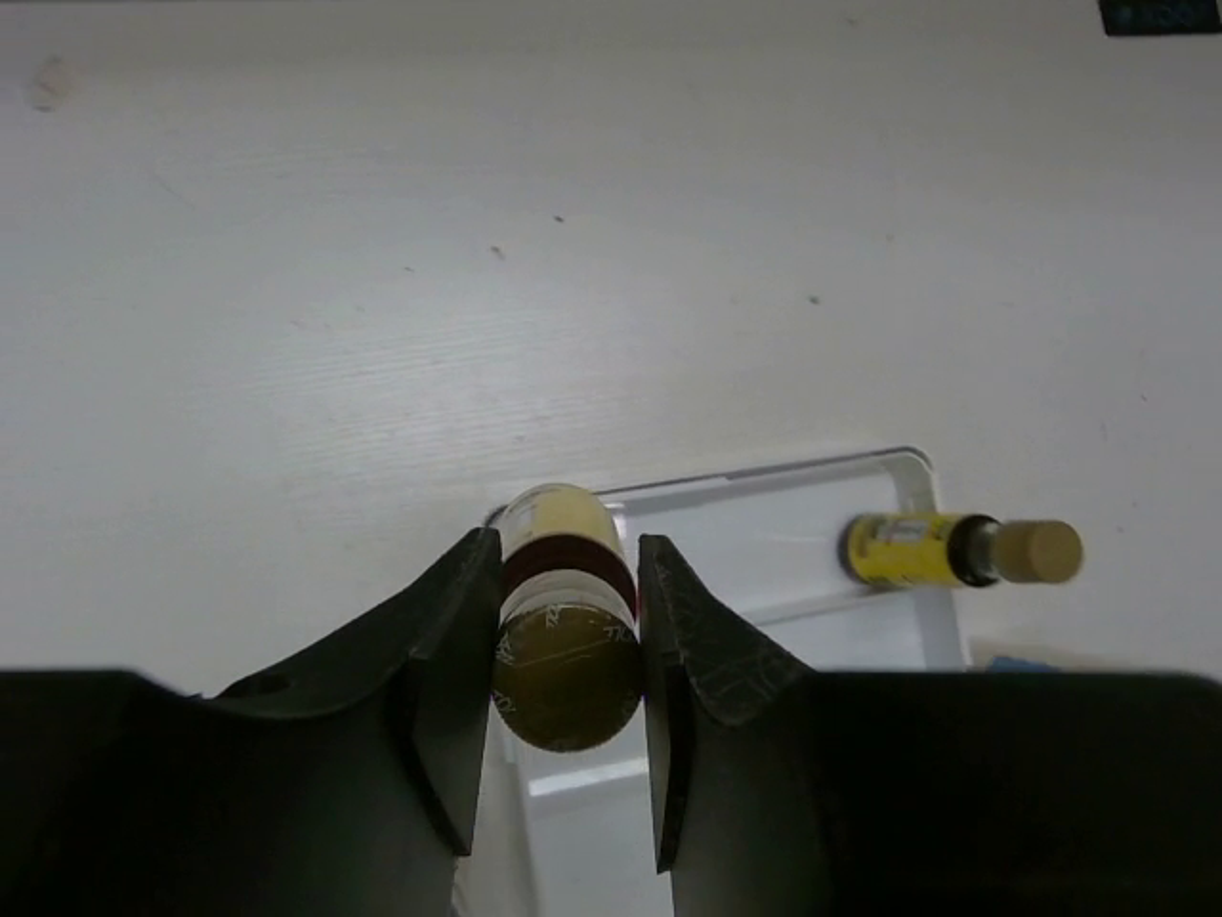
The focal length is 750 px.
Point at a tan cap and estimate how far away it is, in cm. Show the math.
Pixel: (1033, 549)
Endpoints: (1037, 520), (1037, 581)
Apparent span = 581 - 520 = 61 px
Actual span: about 2.6 cm
Distance = focal length * actual span / apparent span = 750 * 2.6 / 61 = 32.0 cm
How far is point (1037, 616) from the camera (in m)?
0.495
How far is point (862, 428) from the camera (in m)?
0.486
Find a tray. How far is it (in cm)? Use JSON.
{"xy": [757, 533], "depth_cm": 46.0}
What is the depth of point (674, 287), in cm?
47.4
